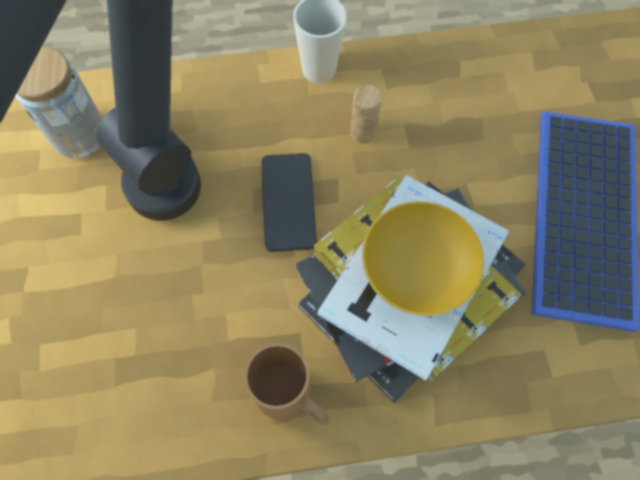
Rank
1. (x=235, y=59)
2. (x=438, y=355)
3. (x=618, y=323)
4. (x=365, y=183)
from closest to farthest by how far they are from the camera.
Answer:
(x=438, y=355)
(x=618, y=323)
(x=365, y=183)
(x=235, y=59)

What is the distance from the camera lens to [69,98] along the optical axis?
2.525ft

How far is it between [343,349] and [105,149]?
1.215ft

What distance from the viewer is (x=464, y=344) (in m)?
0.72

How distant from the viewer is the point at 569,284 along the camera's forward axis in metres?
0.80

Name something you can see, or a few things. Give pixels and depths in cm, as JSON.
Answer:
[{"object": "bowl", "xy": [423, 258], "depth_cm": 74.1}, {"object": "cup", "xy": [322, 47], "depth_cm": 84.2}]

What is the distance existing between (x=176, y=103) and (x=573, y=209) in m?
0.57

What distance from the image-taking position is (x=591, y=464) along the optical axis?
1.54 metres

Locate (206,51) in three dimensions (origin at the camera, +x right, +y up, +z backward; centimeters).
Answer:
(-35.8, 59.5, -199.0)

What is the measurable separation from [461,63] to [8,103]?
2.236ft

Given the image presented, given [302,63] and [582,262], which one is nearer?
[582,262]

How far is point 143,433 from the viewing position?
0.74 meters

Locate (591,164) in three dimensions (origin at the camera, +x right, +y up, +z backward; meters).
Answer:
(0.372, 0.103, -0.863)

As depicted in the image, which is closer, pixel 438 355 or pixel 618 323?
pixel 438 355

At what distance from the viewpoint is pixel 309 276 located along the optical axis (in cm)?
78.5

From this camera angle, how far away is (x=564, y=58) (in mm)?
950

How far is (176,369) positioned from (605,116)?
0.69 m

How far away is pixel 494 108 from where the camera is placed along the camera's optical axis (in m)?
0.92
